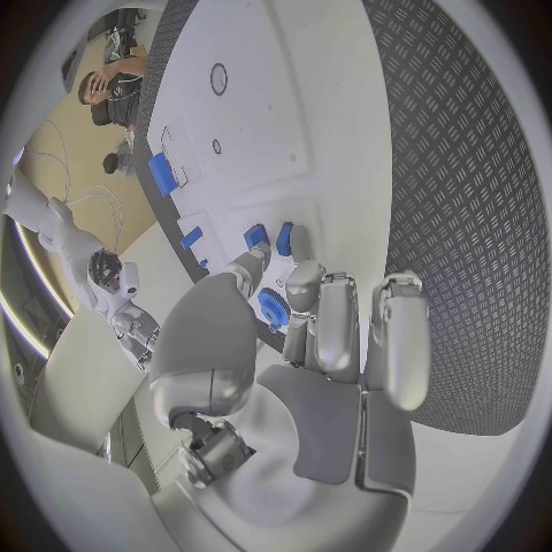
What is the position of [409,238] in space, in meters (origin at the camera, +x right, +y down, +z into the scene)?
(0.089, -0.022, 0.082)

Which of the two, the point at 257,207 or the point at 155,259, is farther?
the point at 155,259

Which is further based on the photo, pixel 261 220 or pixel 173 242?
pixel 173 242

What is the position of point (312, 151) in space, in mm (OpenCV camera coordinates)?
(21, -64, 84)

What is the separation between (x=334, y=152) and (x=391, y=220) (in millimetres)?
52

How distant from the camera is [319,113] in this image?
0.068 m

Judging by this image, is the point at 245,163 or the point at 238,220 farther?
the point at 238,220

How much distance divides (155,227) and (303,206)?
1.563m

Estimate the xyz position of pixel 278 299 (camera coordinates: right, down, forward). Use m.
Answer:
(0.001, 0.023, 0.217)

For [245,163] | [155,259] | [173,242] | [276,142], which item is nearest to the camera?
[276,142]

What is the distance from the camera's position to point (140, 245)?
41.28 inches

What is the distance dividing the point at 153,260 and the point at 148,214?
0.362m

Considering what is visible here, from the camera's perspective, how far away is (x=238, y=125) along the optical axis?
9.6 centimetres

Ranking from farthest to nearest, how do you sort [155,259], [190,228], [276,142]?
[155,259], [190,228], [276,142]

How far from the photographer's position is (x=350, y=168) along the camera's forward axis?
0.078m

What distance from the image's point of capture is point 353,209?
0.300ft

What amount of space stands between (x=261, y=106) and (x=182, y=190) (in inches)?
8.65

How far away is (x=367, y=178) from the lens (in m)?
0.075

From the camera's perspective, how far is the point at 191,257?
443mm

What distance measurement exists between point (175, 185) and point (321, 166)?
0.256 metres

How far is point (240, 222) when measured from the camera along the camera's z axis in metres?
0.171

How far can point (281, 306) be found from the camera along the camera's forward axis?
8.45 inches
